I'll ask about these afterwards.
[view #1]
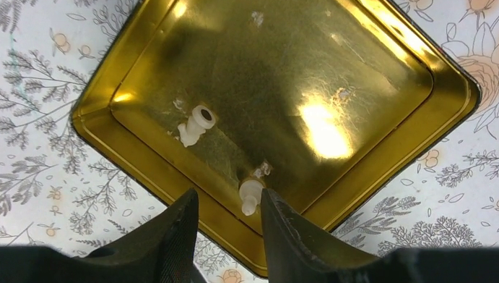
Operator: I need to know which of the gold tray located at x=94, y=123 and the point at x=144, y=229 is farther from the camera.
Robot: gold tray located at x=94, y=123
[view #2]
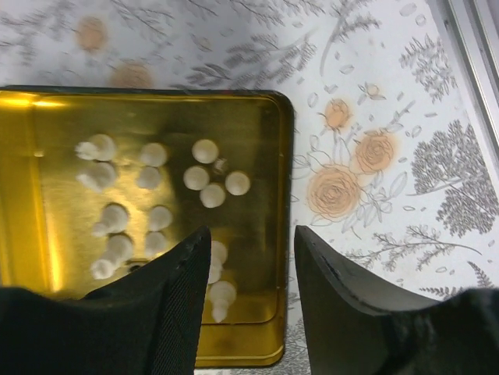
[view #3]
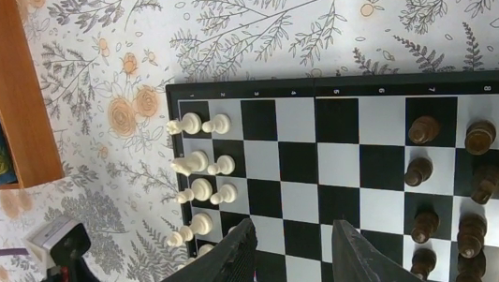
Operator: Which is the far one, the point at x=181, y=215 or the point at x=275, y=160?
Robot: point at x=181, y=215
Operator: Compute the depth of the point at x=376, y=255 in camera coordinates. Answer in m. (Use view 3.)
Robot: 0.099
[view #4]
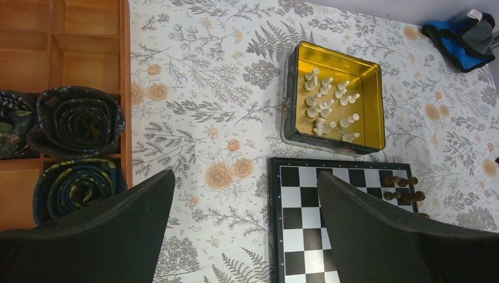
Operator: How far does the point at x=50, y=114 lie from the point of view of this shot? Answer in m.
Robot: 0.292
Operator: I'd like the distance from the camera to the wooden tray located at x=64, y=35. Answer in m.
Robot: 0.328
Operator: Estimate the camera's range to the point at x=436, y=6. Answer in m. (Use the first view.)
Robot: 0.203
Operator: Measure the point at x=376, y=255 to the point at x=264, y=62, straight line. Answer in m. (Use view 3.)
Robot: 0.243
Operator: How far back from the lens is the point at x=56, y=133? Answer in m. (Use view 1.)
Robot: 0.246
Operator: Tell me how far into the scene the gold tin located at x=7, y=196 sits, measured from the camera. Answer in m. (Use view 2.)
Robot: 0.200
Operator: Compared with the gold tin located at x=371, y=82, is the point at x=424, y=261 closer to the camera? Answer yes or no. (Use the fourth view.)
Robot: yes
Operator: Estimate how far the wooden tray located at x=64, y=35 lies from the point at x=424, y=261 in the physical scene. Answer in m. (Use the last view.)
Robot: 0.427
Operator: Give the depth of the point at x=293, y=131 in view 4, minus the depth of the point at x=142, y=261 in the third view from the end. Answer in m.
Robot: 0.138
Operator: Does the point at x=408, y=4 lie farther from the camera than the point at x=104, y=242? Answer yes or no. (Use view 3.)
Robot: no
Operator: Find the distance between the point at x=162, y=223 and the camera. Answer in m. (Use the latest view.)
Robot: 0.127
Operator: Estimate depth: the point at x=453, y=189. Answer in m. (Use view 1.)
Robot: 0.235
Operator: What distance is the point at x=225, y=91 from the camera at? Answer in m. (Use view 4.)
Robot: 0.422
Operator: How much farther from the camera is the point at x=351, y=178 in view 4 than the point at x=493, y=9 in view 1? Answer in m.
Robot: 0.230
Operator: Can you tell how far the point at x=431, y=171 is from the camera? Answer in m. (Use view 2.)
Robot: 0.245
